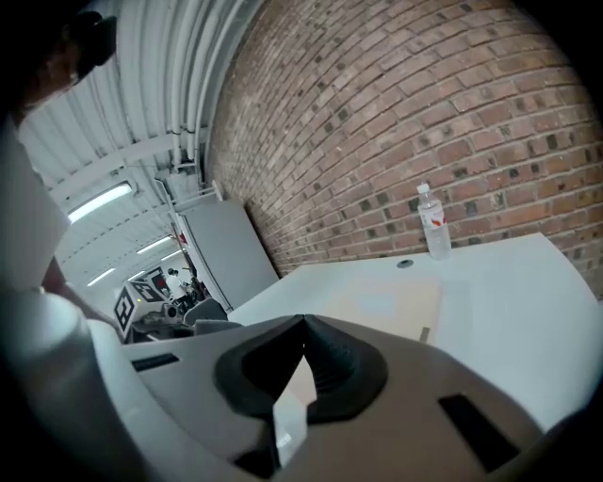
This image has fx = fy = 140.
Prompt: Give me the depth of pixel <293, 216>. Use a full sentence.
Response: The camera's distance to pixel <293, 216> comes out to 894mm.

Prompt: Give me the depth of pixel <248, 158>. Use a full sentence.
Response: The camera's distance to pixel <248, 158> comes out to 970mm.

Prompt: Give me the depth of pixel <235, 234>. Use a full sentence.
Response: The camera's distance to pixel <235, 234> comes out to 1155mm.

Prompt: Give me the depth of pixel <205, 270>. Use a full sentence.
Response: The camera's distance to pixel <205, 270> comes out to 959mm.

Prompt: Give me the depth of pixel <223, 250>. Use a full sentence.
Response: The camera's distance to pixel <223, 250> comes out to 1073mm.

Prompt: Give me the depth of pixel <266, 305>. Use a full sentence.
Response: The camera's distance to pixel <266, 305> comes out to 656mm.

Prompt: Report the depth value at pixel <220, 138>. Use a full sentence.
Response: Looking through the camera, pixel <220, 138> is about 1165mm away.

